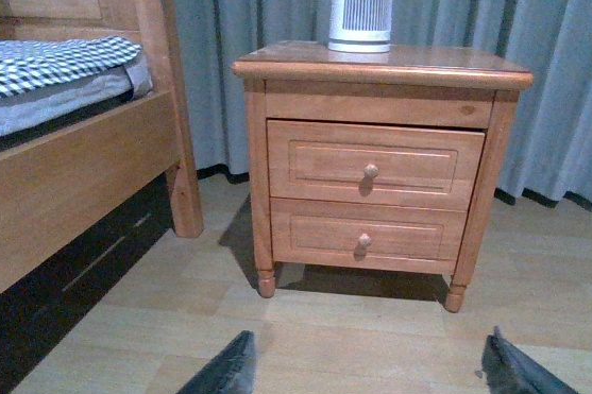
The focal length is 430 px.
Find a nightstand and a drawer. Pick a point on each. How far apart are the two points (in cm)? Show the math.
Nightstand: pixel (377, 148), depth ≈ 73.9 cm
Drawer: pixel (420, 168), depth ≈ 74.9 cm
Gap across the image ≈ 8.3 cm
Depth gap = 74.9 - 73.9 = 1.0 cm
Distance = √(gap across the image² + depth gap²) = √(8.3² + 1.0²) = 8.4 cm
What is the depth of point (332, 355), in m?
0.80
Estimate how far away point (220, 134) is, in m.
1.28
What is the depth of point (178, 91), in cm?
93.2
